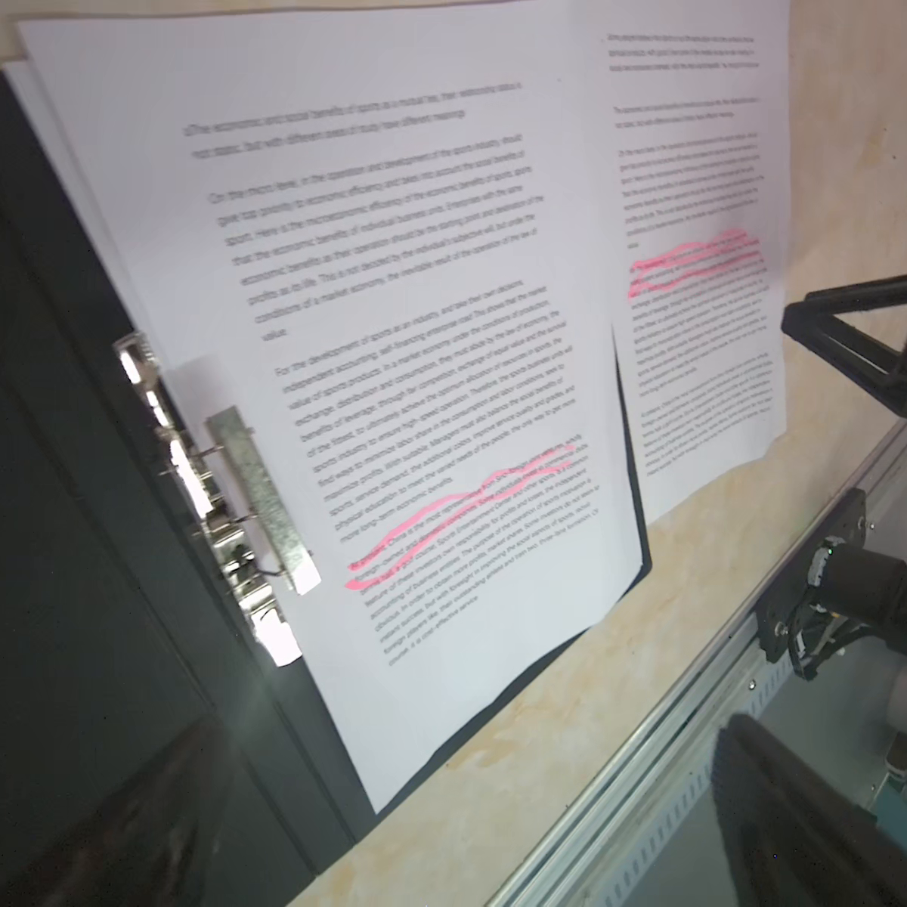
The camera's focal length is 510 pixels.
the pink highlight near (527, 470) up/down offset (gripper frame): 0.042 m down
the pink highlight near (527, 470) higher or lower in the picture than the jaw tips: higher
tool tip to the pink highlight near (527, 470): 0.185 m
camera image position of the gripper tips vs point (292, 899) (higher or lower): higher
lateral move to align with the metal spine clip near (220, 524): 0.090 m to the left
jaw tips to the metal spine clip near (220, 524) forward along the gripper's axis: 0.095 m
